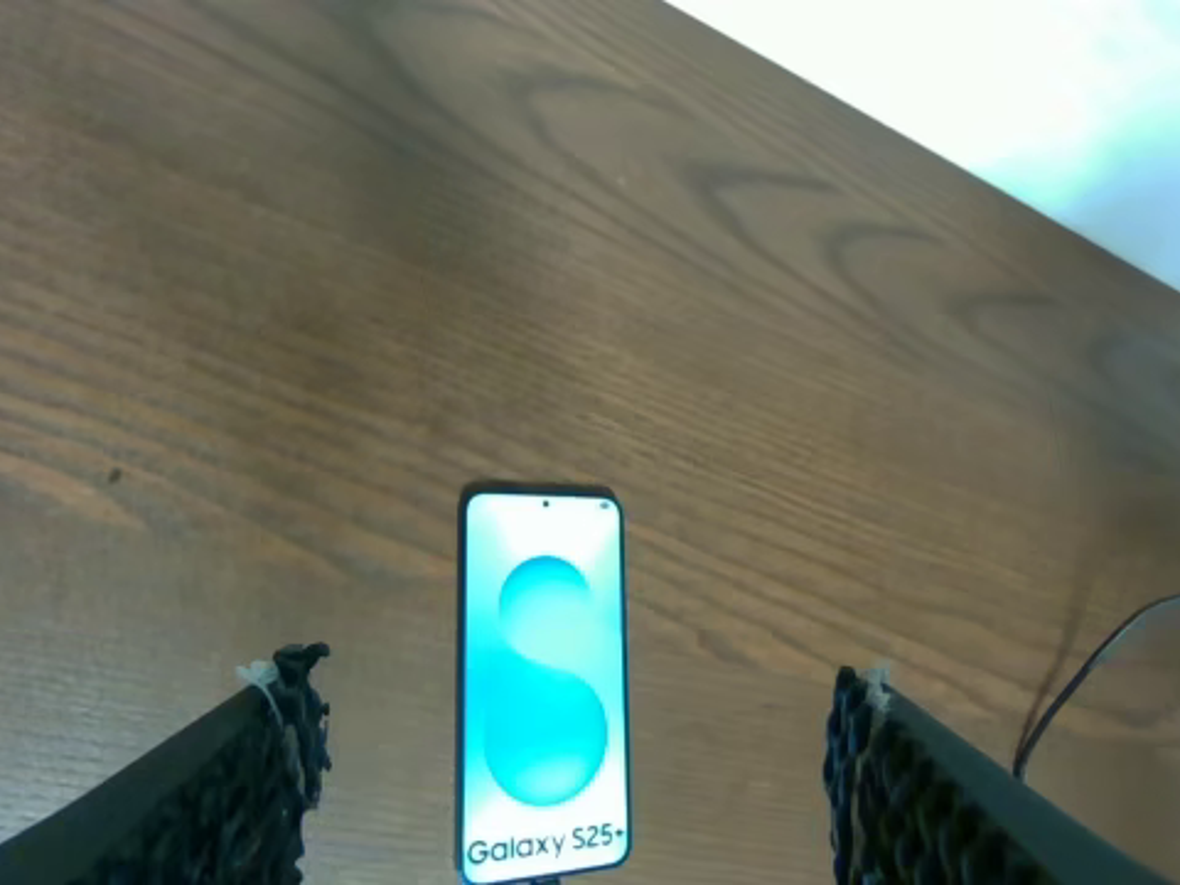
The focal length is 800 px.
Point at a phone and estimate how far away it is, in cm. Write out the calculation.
Location: (539, 660)
Edge pixels: (458, 682), (625, 682)
Size in pixels = 625 − 458 = 167 px
True size ≈ 7.4 cm
Depth = focal length × true size / size in pixels = 800 × 7.4 / 167 = 35.4 cm
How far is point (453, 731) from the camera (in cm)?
32.3
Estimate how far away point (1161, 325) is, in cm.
60.0
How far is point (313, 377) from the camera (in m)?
0.33
